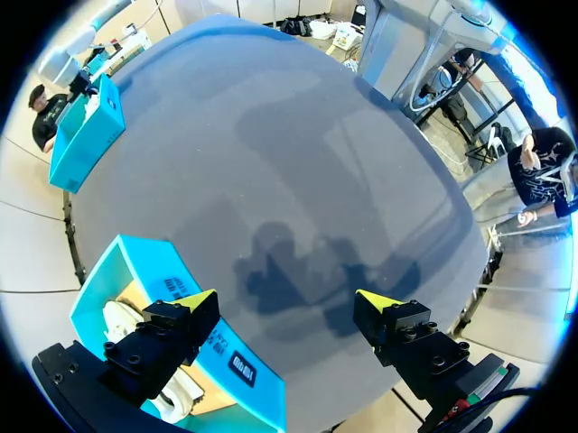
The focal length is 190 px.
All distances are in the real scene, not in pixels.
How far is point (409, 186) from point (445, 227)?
146 millimetres

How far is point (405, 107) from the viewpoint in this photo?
745 millimetres

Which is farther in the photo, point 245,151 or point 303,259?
point 245,151

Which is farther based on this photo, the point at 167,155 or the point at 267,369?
the point at 167,155

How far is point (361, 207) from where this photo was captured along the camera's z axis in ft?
1.133

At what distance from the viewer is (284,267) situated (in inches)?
12.75

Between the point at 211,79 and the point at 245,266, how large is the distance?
0.500 meters

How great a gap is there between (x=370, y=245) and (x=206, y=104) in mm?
493

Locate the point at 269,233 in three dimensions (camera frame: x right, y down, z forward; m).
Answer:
(-0.031, 0.022, 0.333)

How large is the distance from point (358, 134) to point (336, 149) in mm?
72

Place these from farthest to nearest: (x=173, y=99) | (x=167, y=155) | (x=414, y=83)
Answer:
(x=414, y=83), (x=173, y=99), (x=167, y=155)

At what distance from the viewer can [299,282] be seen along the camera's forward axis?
1.050ft

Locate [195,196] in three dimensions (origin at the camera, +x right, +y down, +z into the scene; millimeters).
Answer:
(-179, -48, 340)

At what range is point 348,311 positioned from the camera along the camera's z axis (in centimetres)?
31.3

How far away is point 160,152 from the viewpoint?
35.4cm

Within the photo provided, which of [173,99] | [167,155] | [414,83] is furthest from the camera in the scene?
[414,83]

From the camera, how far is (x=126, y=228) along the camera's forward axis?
32.3cm

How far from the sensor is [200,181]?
1.130 feet

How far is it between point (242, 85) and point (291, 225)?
0.381 m

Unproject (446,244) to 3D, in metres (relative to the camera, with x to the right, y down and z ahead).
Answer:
(0.382, 0.058, 0.338)

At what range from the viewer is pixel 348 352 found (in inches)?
11.74

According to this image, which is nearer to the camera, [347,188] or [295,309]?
[295,309]

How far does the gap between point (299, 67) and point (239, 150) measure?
1.051 feet
